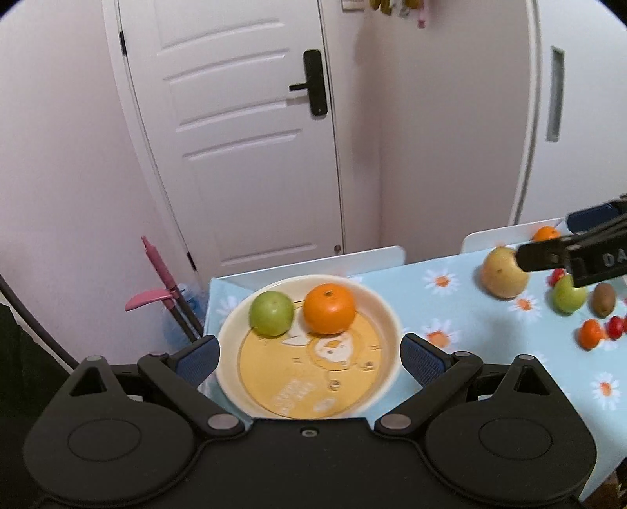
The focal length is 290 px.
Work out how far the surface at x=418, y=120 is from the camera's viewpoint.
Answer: 77.6 centimetres
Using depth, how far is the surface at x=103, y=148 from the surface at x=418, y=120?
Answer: 105.5 centimetres
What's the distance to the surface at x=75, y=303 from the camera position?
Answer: 58.3 centimetres
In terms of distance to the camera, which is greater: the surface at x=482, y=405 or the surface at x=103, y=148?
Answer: the surface at x=103, y=148
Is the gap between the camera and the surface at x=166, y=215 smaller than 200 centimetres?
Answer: yes
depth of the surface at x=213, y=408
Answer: 6.6 centimetres
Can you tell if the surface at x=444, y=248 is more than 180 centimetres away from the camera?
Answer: no
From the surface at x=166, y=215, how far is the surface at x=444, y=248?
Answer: 115.8 centimetres
